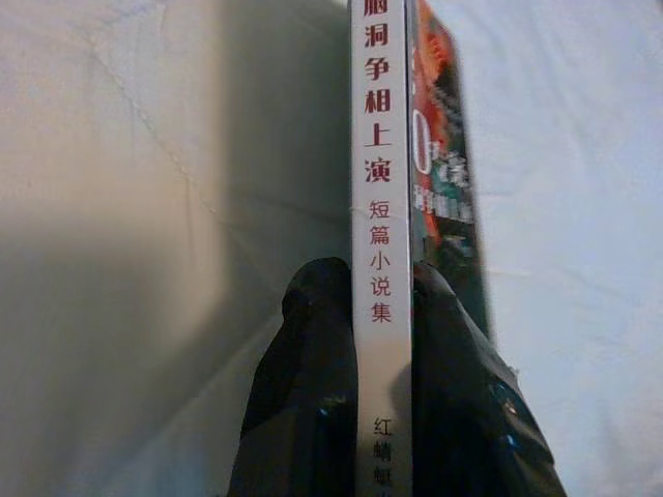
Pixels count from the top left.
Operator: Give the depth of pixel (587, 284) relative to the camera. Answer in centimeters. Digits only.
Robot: 23.9
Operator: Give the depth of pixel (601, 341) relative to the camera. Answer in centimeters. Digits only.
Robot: 23.9
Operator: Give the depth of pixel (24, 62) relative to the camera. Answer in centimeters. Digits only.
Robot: 9.8
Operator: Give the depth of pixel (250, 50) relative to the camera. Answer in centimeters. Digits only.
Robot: 13.3
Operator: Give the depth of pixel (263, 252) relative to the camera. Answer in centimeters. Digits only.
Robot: 12.3
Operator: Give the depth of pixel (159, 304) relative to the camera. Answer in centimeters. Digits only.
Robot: 10.4
